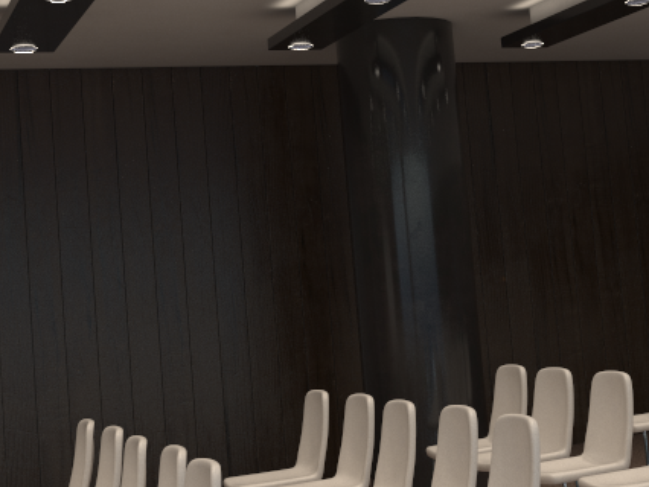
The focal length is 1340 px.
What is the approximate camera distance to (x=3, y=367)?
9446mm

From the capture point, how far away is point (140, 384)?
383 inches

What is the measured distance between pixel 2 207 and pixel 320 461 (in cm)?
343

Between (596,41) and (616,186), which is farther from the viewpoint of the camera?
(616,186)

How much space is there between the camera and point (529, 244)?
10.8 meters

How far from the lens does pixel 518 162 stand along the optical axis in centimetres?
1079

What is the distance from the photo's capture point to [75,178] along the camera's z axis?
9.66 m

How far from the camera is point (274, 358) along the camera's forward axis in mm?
10053

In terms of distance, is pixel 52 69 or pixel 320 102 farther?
pixel 320 102

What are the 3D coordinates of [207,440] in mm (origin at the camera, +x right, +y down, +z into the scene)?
(-812, 1397, 9861)

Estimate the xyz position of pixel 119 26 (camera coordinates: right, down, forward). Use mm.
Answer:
(-1247, -1337, 8325)

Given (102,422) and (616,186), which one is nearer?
(102,422)

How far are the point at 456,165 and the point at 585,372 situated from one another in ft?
9.65

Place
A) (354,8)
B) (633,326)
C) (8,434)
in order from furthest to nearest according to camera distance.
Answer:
(633,326), (8,434), (354,8)

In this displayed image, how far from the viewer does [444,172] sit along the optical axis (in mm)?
8656

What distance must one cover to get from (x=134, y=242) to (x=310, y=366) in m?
1.58

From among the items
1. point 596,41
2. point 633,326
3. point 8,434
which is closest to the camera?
point 8,434

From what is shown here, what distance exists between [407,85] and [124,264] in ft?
8.26

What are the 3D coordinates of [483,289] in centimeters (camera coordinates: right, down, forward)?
(127, 37, 1063)

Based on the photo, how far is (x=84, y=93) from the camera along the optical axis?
31.8 ft

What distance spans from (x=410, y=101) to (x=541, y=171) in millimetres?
2583

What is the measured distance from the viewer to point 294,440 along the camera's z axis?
1007 cm

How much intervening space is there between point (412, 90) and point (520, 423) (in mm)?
3811
